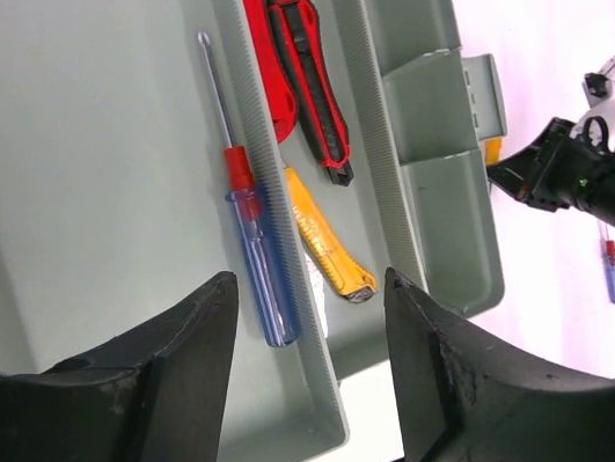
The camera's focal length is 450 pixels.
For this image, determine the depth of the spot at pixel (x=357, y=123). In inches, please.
15 inches

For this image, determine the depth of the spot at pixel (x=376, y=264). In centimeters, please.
39 centimeters

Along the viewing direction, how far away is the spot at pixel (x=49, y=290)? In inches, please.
9 inches

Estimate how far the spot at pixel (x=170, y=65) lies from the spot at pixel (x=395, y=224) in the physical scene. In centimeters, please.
21 centimeters

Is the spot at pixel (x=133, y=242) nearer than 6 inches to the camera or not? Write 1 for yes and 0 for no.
0

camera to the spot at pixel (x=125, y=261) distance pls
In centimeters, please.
25 centimeters

